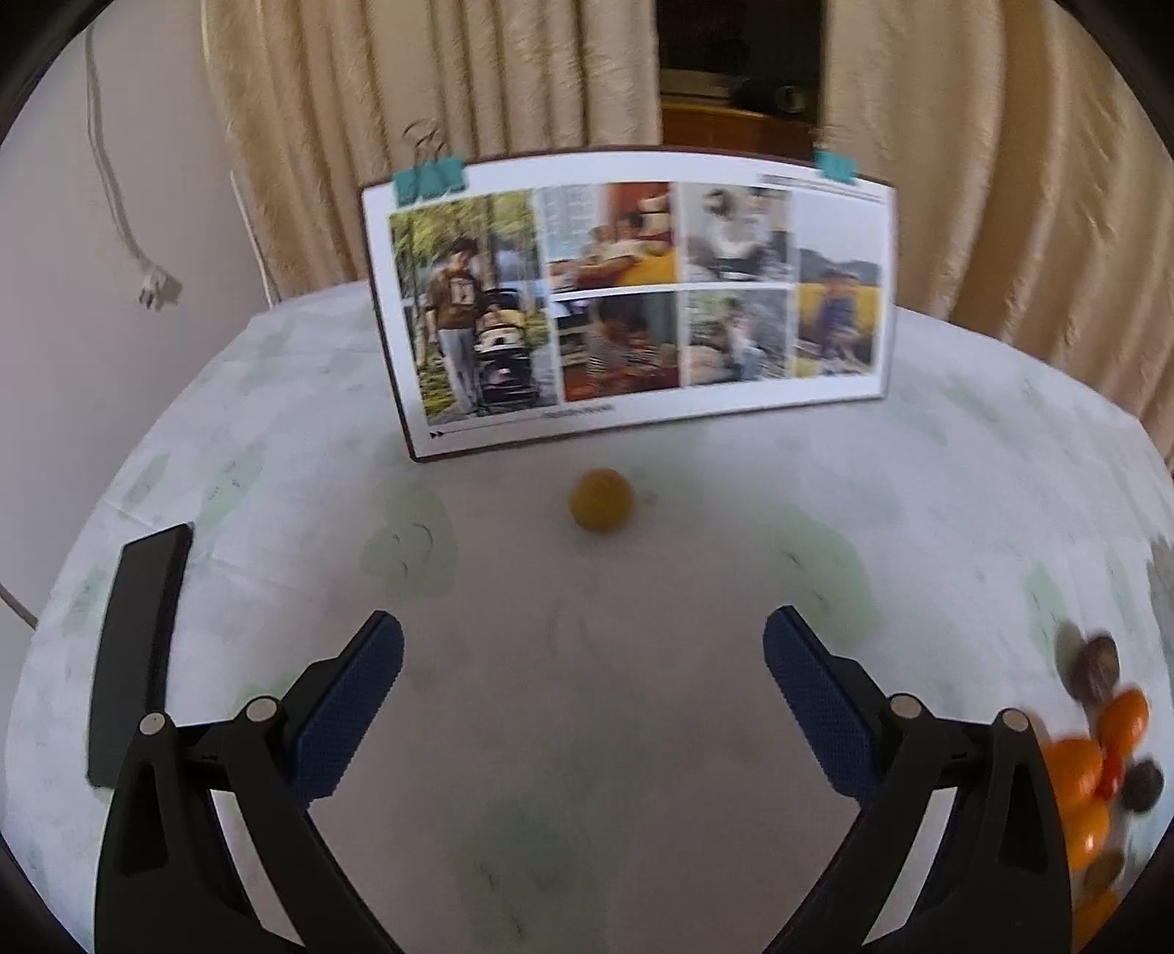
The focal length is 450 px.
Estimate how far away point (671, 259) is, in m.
0.193
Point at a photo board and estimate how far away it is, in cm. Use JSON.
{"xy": [631, 301], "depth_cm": 20.1}
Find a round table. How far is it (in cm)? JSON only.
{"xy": [660, 734], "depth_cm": 13.4}
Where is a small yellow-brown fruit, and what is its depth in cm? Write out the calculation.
Location: (602, 499)
Edges: (584, 531), (620, 473)
Apparent size = √((620 − 584)² + (531 − 473)²) = 68 px
Real size ≈ 2.8 cm
Depth = focal length × real size ÷ apparent size = 450 × 2.8 ÷ 68 = 18.5 cm
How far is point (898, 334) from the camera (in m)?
0.282
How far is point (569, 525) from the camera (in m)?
0.196
